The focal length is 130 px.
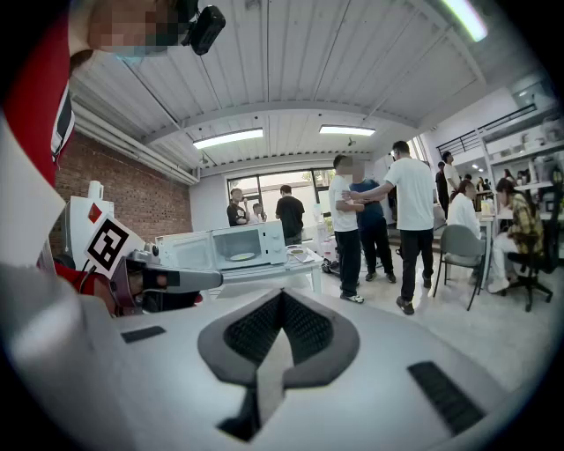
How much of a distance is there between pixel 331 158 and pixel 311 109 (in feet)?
7.098

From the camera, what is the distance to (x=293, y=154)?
347.2 centimetres

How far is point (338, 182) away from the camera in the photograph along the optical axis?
1.245 m

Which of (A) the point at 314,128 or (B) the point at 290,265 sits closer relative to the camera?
(B) the point at 290,265

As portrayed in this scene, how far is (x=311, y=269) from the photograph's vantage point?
68.1cm

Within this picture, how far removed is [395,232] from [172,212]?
209.43 inches

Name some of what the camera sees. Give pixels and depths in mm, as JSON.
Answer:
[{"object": "plate", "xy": [241, 257], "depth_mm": 749}]

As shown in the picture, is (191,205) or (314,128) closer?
(314,128)

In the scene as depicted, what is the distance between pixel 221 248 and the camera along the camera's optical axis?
31.61 inches

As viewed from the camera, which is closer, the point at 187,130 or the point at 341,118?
the point at 187,130

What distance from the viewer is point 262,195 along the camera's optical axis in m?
3.736

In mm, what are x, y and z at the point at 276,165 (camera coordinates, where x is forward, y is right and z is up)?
(3566, -154, 1589)

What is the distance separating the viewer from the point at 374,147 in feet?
10.369

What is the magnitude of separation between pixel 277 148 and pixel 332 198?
2463mm

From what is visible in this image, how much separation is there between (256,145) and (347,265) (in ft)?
9.710

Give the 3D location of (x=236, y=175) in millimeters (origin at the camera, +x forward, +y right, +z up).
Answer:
(3605, -1295, 1323)

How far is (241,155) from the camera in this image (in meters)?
3.126

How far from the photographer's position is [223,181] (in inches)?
136.97
